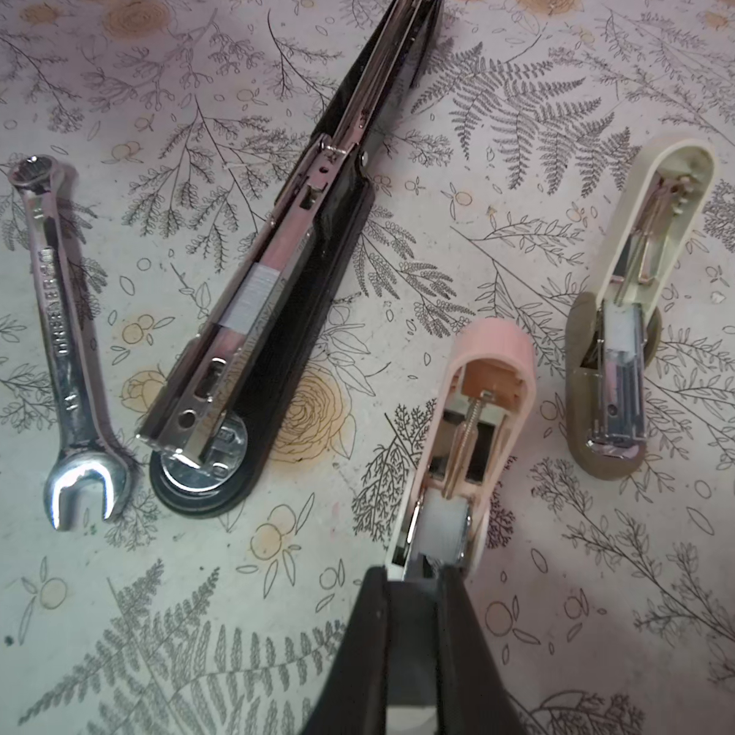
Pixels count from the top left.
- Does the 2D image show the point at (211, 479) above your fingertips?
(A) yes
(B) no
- A
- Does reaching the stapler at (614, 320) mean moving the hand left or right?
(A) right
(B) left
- A
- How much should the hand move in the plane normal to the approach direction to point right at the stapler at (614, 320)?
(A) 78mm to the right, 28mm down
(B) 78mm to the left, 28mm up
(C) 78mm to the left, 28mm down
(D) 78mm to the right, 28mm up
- D
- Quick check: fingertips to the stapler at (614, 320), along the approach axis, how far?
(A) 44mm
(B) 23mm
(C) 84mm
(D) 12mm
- C
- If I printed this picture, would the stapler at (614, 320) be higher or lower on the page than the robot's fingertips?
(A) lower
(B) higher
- B
